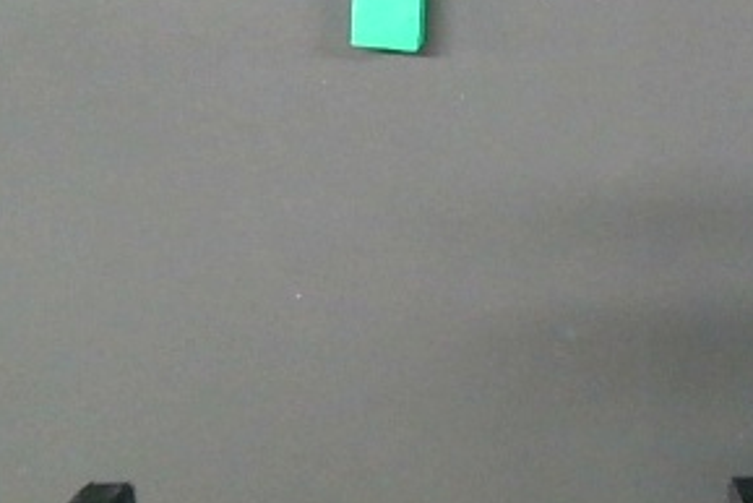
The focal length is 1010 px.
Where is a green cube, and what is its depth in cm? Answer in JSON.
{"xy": [392, 3], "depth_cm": 53.3}
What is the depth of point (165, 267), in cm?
58.4
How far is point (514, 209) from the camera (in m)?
0.575
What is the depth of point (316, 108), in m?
0.565
